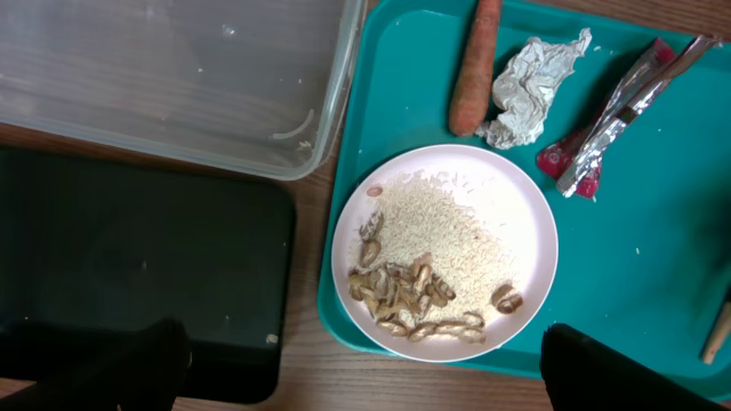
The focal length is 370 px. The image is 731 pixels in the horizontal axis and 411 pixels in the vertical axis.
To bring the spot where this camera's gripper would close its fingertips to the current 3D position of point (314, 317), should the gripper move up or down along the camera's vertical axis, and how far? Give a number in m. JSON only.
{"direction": "down", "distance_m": 0.067}

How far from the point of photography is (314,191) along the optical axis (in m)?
0.314

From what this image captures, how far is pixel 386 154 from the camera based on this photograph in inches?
12.10

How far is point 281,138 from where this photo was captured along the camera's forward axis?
301 millimetres

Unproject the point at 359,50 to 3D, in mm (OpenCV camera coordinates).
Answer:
(-6, -119, 282)

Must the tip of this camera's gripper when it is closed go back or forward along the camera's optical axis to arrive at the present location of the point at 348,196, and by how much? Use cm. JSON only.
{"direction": "forward", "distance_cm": 21.6}

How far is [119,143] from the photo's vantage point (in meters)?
0.212

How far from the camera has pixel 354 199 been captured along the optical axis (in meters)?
0.302

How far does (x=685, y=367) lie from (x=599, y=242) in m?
0.157

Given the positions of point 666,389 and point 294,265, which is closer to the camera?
point 666,389

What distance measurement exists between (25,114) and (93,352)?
0.209m

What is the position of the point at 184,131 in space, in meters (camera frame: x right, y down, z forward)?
(-0.148, -0.061, 0.300)

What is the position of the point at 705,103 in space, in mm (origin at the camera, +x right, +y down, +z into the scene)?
(284, -87, 308)

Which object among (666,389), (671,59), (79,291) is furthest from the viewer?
(79,291)

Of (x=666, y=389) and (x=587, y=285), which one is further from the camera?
(x=587, y=285)

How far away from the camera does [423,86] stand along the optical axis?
0.298 meters

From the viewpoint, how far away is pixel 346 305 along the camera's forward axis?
31.3cm

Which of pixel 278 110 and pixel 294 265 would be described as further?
pixel 294 265

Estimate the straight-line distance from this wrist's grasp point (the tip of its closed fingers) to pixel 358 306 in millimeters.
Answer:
229

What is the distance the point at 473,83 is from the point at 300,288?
0.220 meters

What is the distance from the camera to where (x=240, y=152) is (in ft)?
0.988

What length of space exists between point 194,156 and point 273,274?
142 millimetres

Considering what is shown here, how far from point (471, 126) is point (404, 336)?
18.6 centimetres

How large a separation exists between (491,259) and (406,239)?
0.077 metres

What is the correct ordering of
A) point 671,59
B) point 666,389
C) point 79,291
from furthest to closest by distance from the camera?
1. point 79,291
2. point 671,59
3. point 666,389

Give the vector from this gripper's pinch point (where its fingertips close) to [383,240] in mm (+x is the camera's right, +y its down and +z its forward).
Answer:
(15, -6, 216)

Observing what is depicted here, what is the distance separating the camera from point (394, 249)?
31.2cm
